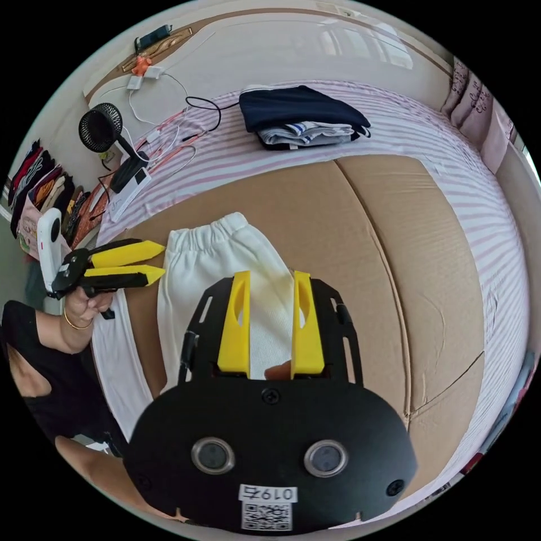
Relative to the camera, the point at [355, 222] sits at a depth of 0.284 meters.
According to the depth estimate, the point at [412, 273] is 0.243 meters from the camera.
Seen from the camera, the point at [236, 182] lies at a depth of 0.341 meters.
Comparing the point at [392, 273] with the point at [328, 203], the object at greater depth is the point at [328, 203].
